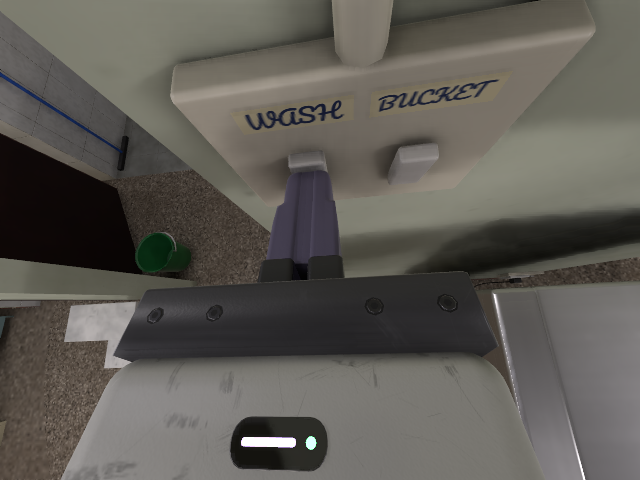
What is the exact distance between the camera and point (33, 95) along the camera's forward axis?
156.4 centimetres

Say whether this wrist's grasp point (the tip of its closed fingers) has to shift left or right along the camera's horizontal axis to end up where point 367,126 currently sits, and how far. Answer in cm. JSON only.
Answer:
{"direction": "right", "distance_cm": 2.2}

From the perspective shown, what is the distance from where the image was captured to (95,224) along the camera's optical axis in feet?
5.559

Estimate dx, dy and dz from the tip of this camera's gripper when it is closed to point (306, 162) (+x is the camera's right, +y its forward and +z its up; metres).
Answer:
(-0.003, -0.019, 0.014)

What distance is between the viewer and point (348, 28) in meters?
0.064

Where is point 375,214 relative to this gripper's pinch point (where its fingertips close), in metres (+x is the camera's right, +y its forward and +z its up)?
(0.060, 0.120, 0.005)

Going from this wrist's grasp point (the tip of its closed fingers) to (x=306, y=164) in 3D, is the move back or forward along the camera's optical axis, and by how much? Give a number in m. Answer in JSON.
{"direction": "back", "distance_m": 0.018}

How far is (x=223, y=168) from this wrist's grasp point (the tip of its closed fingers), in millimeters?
66

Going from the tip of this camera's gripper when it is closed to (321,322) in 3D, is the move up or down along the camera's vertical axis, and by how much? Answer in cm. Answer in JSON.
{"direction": "down", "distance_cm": 4.2}

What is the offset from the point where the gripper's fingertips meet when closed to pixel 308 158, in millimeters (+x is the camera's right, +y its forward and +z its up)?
(-2, -18, 16)

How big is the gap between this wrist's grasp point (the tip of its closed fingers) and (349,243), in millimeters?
248

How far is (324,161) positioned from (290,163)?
0.016 meters

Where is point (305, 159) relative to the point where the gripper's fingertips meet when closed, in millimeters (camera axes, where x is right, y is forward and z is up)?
(-4, -18, 16)

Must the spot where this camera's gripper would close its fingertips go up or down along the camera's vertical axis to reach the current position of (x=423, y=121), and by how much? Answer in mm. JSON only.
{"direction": "up", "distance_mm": 26}

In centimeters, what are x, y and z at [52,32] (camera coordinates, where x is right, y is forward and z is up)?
(-8.1, 7.4, 6.3)

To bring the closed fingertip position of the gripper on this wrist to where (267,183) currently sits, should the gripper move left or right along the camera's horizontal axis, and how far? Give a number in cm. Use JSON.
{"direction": "left", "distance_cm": 2.7}

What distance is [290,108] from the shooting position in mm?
87

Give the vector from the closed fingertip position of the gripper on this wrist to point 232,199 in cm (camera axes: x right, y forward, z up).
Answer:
(-6.7, 6.7, 1.2)
